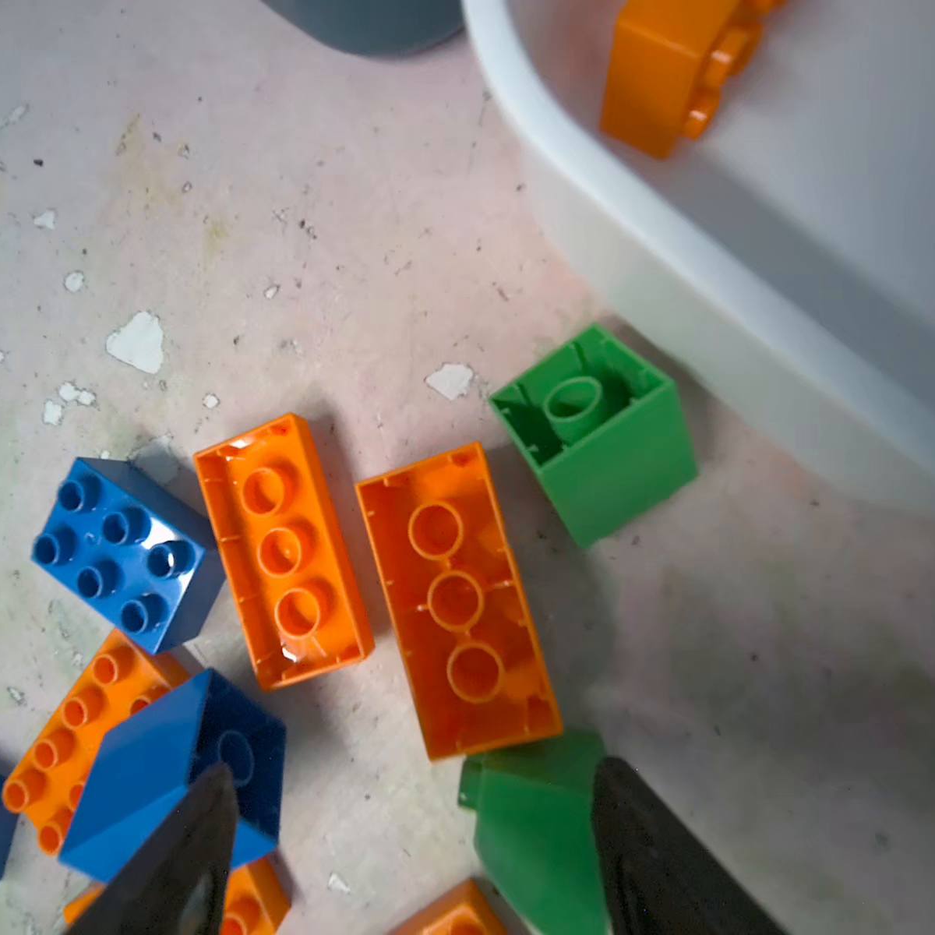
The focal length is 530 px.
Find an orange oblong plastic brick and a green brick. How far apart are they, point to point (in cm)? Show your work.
Orange oblong plastic brick: at (433, 520), depth ≈ 12.9 cm
Green brick: at (590, 411), depth ≈ 11.6 cm
Difference in the image plane ≈ 4.1 cm
Depth difference = 12.9 − 11.6 = 1.3 cm
Straight-line distance = √(difference in the image plane² + depth difference²) = √(4.1² + 1.3²) = 4.3 cm
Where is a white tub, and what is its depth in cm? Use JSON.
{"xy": [880, 258], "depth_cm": 12.1}
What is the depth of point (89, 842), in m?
0.118
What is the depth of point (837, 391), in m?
0.069
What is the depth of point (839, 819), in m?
0.124
